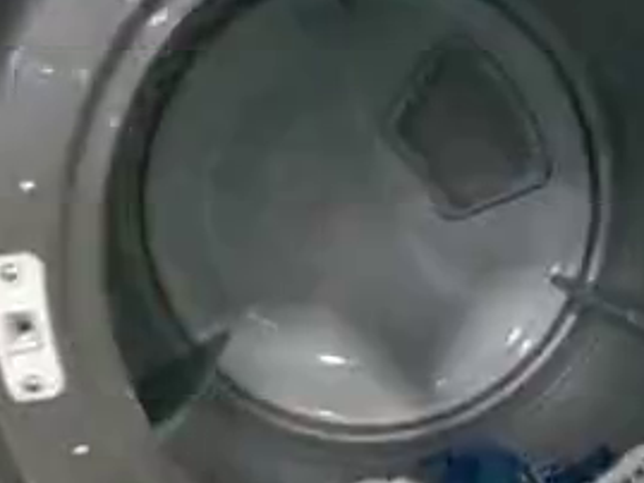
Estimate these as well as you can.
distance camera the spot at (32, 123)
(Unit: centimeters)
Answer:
The depth is 22.5cm.
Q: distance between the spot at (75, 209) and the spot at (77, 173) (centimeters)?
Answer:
My estimate is 1.0cm.
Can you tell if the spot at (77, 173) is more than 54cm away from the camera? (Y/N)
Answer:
N.
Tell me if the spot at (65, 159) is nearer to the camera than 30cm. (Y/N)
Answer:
Y.
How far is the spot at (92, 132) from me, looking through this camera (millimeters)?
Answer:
225mm or so.
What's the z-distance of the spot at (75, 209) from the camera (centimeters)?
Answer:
Maybe 22.5cm.
